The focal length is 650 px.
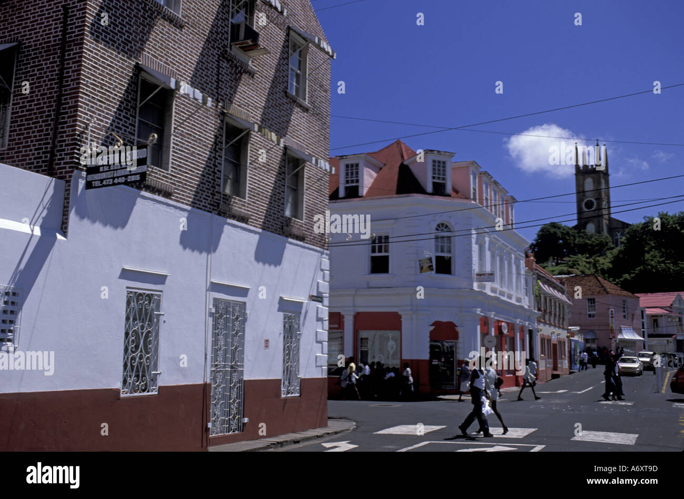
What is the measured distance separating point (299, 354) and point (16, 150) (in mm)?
8160

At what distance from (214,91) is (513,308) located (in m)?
28.0

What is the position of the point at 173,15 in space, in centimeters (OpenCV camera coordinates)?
(-318, -442, 1221)

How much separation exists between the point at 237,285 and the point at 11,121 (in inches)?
207

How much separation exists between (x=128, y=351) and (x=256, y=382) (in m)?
3.96

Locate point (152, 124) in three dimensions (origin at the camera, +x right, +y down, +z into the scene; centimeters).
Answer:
(-348, -230, 1191)

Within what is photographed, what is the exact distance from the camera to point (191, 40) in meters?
12.7

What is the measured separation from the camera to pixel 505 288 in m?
36.8

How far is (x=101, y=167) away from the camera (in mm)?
9781

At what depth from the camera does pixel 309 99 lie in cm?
1748

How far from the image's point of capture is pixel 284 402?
15.1 meters

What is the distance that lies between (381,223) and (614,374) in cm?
1218

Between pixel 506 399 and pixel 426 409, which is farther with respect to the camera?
pixel 506 399

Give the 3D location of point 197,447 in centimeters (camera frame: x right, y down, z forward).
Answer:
(-268, 367, 1198)

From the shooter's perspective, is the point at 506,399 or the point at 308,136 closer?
the point at 308,136

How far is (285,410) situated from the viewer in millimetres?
15086

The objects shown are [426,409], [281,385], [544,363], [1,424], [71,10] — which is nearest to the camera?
[1,424]

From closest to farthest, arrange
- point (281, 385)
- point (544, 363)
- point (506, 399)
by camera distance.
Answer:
point (281, 385) < point (506, 399) < point (544, 363)

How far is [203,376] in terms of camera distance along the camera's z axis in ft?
40.6

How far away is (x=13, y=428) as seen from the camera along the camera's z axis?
845 cm

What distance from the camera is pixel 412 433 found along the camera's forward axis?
14906 mm

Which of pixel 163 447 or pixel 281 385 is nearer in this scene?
pixel 163 447

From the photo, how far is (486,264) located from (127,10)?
981 inches
